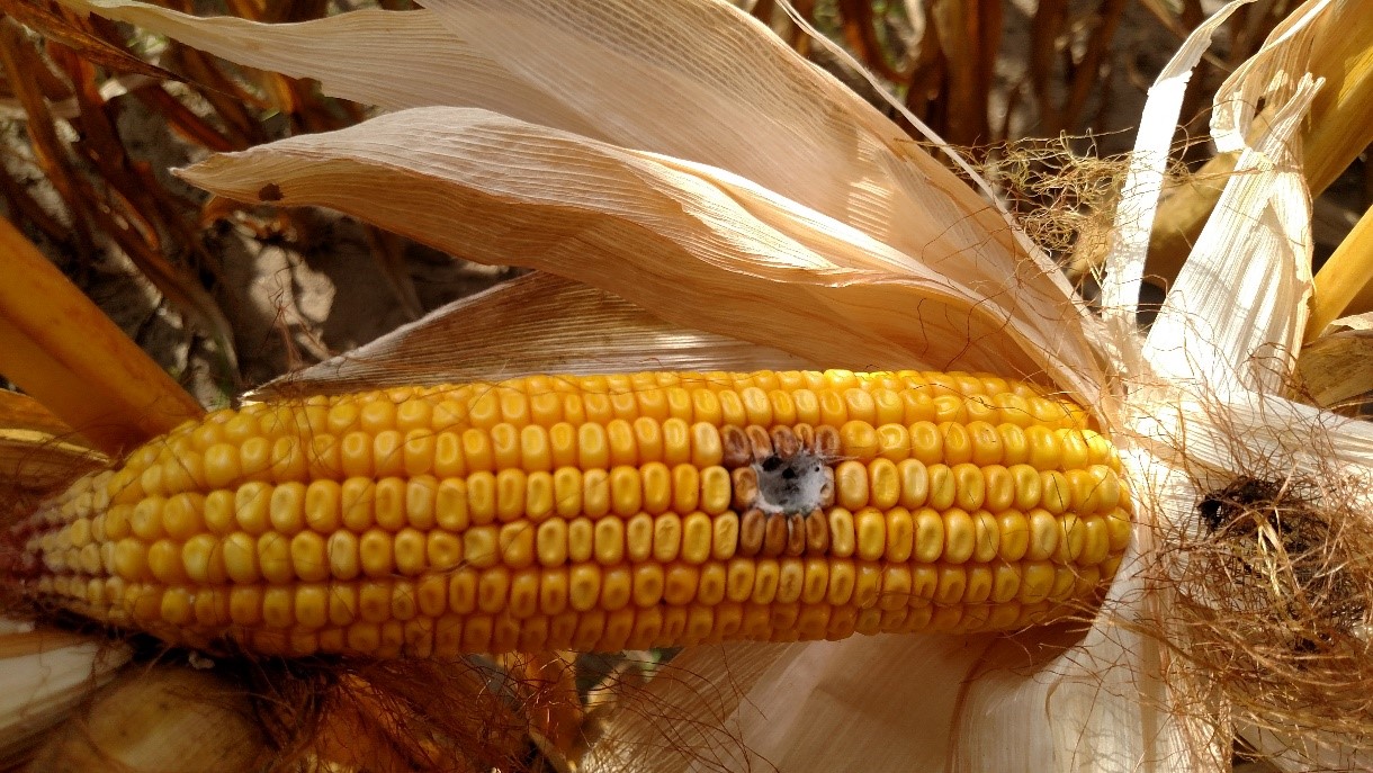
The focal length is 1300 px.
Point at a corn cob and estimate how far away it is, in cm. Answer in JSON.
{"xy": [597, 519], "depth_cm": 20.7}
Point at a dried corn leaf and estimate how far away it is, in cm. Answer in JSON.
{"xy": [648, 237], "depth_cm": 23.2}
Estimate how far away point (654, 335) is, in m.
0.25
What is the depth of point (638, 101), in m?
0.24
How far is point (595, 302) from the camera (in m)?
0.25
